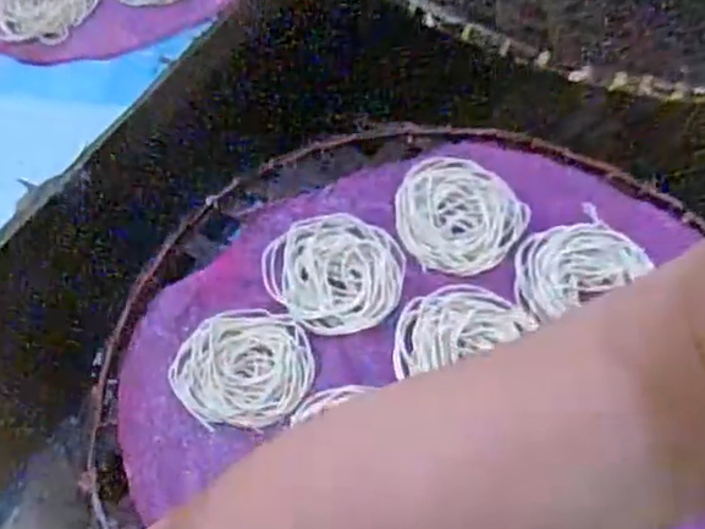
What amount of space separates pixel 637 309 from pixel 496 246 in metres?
0.261

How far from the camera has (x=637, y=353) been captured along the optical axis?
0.188 metres

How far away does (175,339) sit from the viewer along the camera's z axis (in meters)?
0.402

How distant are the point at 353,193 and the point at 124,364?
179 millimetres

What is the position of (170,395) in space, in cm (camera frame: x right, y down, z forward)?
(-9.7, 6.9, 38.0)

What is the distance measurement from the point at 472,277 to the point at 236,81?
19.7 centimetres

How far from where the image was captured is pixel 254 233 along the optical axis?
17.67 inches

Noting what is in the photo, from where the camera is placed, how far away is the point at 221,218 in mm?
447

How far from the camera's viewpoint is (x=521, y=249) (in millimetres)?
451

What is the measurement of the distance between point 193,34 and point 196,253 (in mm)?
155

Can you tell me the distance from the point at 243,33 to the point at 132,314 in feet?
0.702

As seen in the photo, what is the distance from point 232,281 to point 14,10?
0.253 meters

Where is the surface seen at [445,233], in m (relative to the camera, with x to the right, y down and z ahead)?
(0.051, -0.018, 0.452)

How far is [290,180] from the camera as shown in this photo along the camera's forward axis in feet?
1.544

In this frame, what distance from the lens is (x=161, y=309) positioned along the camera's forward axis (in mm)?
408

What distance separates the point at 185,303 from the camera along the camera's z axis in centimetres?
41.5

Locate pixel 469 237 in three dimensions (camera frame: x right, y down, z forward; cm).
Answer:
(6.5, -1.6, 45.1)

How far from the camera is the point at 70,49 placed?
1.542 ft
